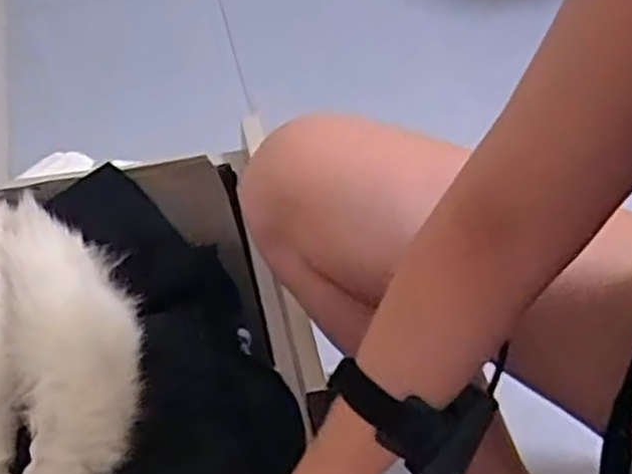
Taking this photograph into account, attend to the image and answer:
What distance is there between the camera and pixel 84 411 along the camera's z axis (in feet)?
1.787

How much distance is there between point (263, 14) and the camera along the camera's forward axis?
160.9 centimetres

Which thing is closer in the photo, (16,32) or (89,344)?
(89,344)

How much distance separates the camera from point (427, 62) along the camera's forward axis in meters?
1.656

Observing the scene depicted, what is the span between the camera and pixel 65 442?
530 mm

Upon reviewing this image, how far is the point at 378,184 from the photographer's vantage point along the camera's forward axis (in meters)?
0.567

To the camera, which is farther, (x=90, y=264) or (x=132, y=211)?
(x=132, y=211)

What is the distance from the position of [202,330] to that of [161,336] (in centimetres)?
3.6

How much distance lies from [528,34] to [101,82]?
84.1 cm

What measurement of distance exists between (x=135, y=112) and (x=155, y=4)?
20.2 centimetres

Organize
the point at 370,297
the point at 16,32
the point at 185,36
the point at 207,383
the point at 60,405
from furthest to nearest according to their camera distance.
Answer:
1. the point at 185,36
2. the point at 16,32
3. the point at 207,383
4. the point at 370,297
5. the point at 60,405

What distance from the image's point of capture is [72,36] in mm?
1303

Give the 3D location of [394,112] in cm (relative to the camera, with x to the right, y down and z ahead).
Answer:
(16.2, -25.8, 167.7)

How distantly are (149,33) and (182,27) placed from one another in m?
0.084

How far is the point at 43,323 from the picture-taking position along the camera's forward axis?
0.597 m

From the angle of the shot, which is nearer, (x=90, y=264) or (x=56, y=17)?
(x=90, y=264)

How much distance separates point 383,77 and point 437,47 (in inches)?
4.79

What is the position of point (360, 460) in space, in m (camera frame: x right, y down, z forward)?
(0.027, 0.136, 0.476)

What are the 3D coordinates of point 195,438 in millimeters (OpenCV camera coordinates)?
(-99, 167, 635)

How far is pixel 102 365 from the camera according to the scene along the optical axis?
59.1cm

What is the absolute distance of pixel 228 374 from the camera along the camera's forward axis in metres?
0.666

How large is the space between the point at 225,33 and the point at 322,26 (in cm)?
20.2

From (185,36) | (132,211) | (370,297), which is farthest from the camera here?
(185,36)
